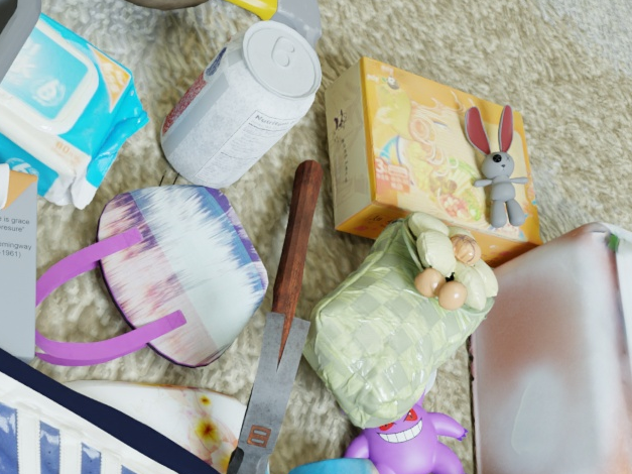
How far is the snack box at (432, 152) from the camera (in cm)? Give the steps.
Endpoints: (329, 177), (533, 177)
Physical size ≈ 18.7 cm
Size in pixels = 533 - 329 = 204 px
Focal length ≈ 920 px
Depth = focal length · physical size / size in pixels = 920 · 18.7 / 204 = 84.3 cm
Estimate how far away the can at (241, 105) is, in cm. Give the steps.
Endpoints: (174, 170), (306, 38)
Physical size ≈ 14.4 cm
Size in pixels = √((306 - 174)² + (170 - 38)²) = 187 px
Depth = focal length · physical size / size in pixels = 920 · 14.4 / 187 = 70.8 cm
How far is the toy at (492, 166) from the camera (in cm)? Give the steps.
Endpoints: (476, 107), (496, 228)
Physical size ≈ 10.8 cm
Size in pixels = √((496 - 476)² + (228 - 107)²) = 123 px
Depth = focal length · physical size / size in pixels = 920 · 10.8 / 123 = 80.8 cm
